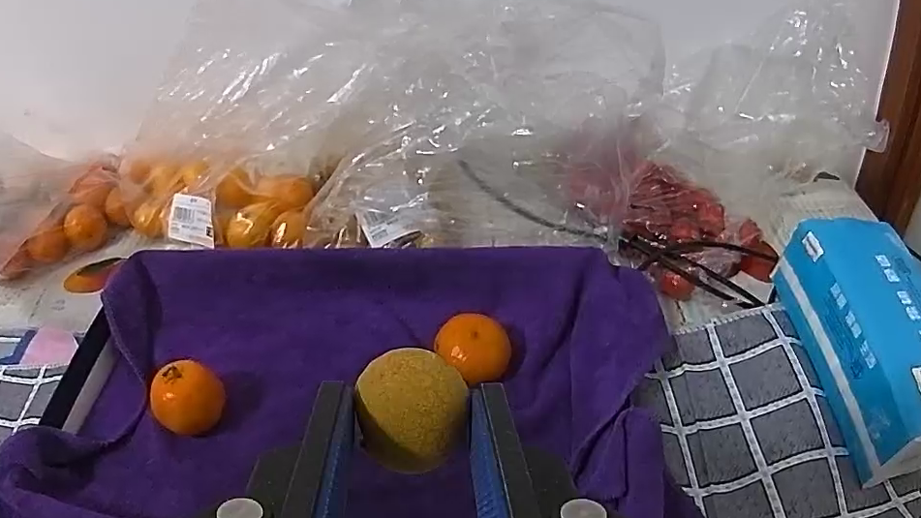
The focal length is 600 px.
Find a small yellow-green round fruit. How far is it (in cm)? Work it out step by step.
Position in the image: (413, 401)
Endpoints: (412, 348), (412, 472)
Size in the image = 472 − 348 = 124 px
Physical size ≈ 2.5 cm
Depth = focal length × physical size ÷ size in the image = 600 × 2.5 ÷ 124 = 12.1 cm
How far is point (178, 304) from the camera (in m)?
0.394
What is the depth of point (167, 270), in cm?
39.7
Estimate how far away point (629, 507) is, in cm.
23.7
